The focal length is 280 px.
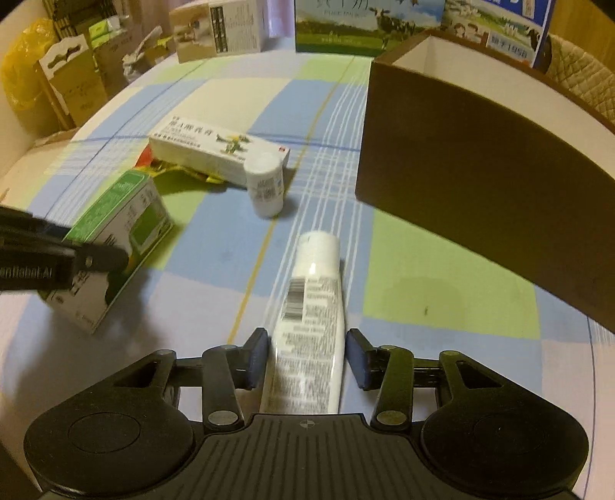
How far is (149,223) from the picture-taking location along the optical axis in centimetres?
19.1

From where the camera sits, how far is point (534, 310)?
176 millimetres

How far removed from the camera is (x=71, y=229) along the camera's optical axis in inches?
5.77

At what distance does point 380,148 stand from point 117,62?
1.22 m

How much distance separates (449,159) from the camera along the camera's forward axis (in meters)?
0.16

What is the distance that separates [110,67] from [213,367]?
1272mm

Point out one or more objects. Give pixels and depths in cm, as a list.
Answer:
- brown box (481, 184): 15.8 cm
- white tube (313, 319): 14.3 cm

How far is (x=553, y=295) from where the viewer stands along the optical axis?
0.593ft

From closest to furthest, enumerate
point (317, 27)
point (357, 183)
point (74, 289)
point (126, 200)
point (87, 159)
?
point (74, 289), point (126, 200), point (357, 183), point (87, 159), point (317, 27)

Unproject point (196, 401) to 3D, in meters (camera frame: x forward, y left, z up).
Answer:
(0.150, 0.066, -0.080)

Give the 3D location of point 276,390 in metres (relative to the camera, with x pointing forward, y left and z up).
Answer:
(0.126, 0.014, -0.058)

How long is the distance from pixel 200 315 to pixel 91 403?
5.12 inches

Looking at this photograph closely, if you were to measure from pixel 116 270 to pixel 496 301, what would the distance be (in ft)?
0.90

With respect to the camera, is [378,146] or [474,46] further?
[474,46]

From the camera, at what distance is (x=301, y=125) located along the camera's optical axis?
0.30 metres

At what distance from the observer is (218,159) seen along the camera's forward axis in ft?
0.72

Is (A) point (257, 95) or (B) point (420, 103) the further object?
(A) point (257, 95)

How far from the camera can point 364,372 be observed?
10.3cm
